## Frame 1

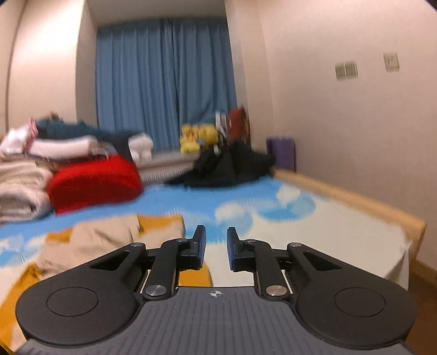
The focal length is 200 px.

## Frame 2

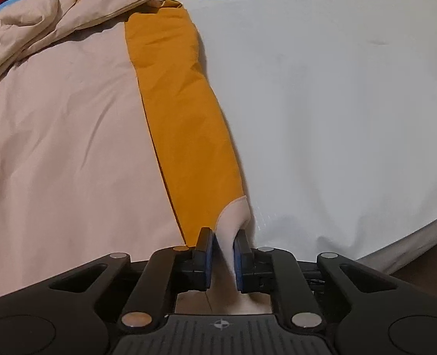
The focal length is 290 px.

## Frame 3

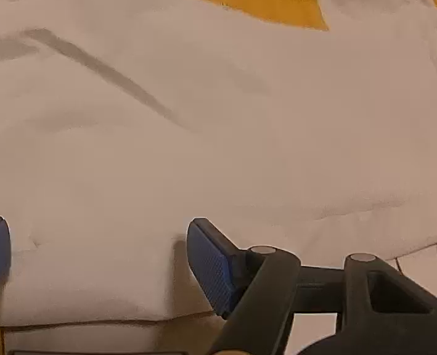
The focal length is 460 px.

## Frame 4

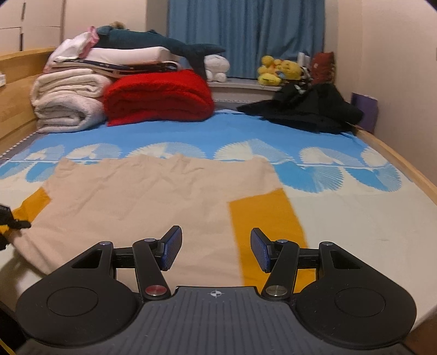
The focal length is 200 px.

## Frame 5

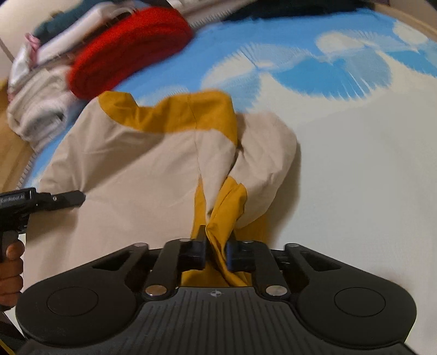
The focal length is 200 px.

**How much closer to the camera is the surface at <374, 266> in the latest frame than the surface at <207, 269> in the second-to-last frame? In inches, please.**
5.2 inches

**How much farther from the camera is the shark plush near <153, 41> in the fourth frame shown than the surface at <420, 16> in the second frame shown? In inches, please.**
24.5 inches

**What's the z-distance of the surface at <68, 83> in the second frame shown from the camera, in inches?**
10.6 inches

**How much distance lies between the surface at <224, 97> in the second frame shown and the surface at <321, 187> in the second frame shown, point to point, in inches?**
4.7 inches

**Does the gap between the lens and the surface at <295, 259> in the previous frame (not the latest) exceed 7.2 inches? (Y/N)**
N

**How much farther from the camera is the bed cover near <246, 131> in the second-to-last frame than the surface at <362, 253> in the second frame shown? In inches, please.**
28.8 inches

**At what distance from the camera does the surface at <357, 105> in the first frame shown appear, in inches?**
35.0 inches

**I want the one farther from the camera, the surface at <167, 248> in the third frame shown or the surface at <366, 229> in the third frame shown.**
The surface at <366, 229> in the third frame shown

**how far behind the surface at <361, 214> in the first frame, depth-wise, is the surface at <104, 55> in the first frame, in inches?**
47.8 inches

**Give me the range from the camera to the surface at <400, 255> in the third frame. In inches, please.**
9.9 inches

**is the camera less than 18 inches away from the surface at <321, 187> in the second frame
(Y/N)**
Y

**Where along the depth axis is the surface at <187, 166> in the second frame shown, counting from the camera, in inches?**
7.6 inches

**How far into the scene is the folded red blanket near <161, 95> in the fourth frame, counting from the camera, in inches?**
36.2 inches

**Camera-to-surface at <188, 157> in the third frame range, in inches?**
8.5 inches

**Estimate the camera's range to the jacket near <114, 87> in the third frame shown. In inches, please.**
8.2 inches

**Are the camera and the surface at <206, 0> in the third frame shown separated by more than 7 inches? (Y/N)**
Y

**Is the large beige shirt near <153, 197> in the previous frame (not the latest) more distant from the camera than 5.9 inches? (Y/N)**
Y

